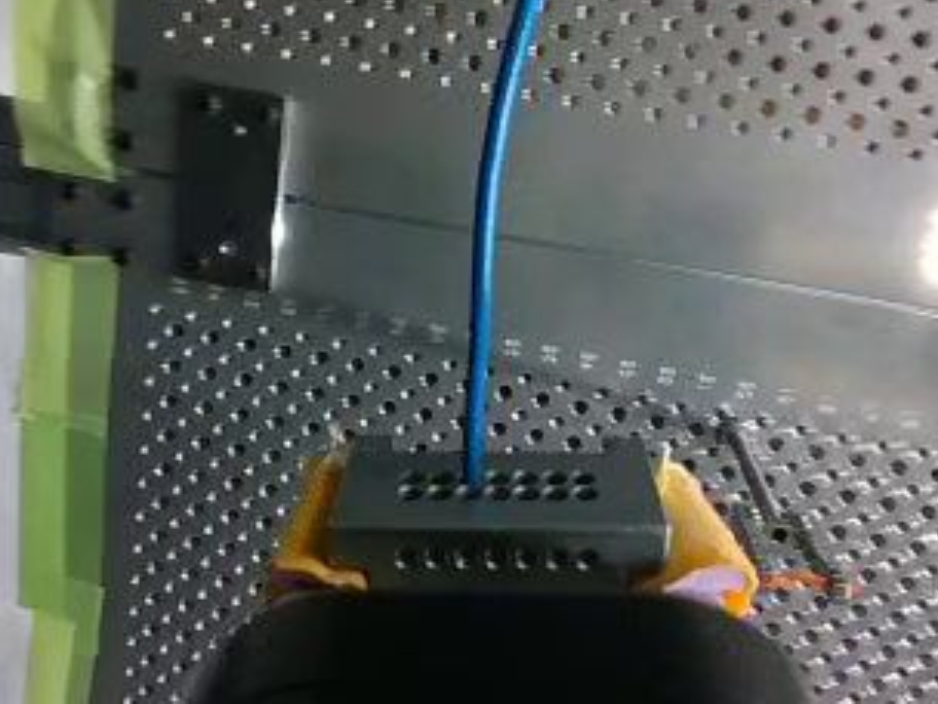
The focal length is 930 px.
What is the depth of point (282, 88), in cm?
46.0
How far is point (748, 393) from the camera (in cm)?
46.8
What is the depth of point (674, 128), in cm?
44.2
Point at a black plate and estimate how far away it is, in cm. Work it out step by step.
Position in the image: (232, 186)
Opposite edges: (220, 284), (231, 86)
Apparent span = √((231 − 220)² + (284 − 86)²) = 198 px
Physical span ≈ 9.9 cm
Depth = focal length × physical span ÷ apparent span = 930 × 9.9 ÷ 198 = 46.5 cm
